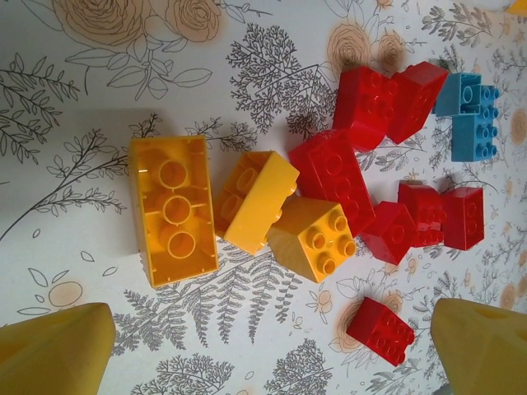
Horizontally in the camera view, the space between the orange lego @ 169,169 and the yellow brick @ 260,183 lies on which side of the orange lego @ 169,169, right or left?
Answer: right
Taking x as the pixel column, increasing rightward, which object would argmax over x return: the yellow brick @ 260,183 or the orange lego @ 169,169?
Answer: the yellow brick
